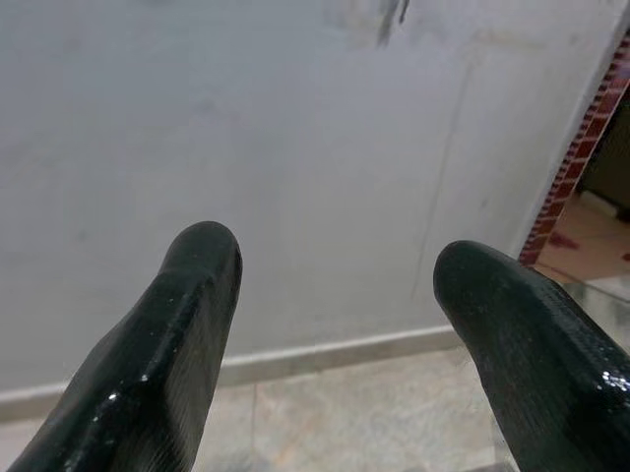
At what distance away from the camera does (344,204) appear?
805 millimetres

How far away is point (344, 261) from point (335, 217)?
108 mm

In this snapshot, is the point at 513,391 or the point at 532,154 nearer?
the point at 513,391

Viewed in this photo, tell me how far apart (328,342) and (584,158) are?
715mm

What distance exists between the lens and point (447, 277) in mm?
102

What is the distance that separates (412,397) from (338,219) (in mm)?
503

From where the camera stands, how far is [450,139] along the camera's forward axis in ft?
2.644

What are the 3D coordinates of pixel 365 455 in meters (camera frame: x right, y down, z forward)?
(0.103, 0.477, 0.856)

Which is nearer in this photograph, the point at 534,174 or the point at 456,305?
the point at 456,305

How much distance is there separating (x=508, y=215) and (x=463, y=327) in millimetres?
934

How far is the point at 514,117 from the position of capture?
807 millimetres

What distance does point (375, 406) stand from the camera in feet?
3.128

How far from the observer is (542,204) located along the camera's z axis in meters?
0.913

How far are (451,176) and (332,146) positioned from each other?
0.277 meters

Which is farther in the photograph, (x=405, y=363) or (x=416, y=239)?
(x=405, y=363)

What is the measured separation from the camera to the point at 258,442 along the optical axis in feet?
2.805

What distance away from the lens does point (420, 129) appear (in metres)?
0.784

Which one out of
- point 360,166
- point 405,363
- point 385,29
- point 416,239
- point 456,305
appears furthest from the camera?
point 405,363

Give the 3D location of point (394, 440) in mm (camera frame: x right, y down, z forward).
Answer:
(171, 461, 891)

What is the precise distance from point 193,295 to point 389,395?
1.010m

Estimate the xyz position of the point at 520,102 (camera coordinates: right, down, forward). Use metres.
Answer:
(0.405, -0.264, 0.795)

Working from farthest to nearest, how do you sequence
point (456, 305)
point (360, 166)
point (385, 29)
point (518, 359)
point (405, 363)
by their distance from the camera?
point (405, 363) > point (360, 166) > point (385, 29) > point (456, 305) > point (518, 359)

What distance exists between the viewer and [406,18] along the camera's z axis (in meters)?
0.647
